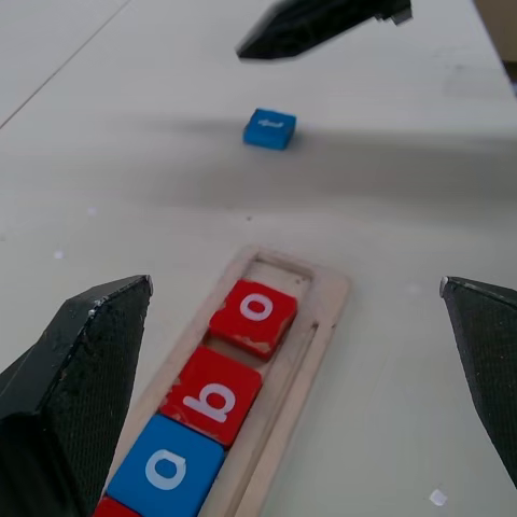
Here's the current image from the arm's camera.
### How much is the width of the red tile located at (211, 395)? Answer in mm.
approximately 30 mm

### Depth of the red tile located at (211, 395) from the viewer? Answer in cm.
approximately 16.4 cm

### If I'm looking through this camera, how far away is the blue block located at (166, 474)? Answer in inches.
approximately 5.7 in

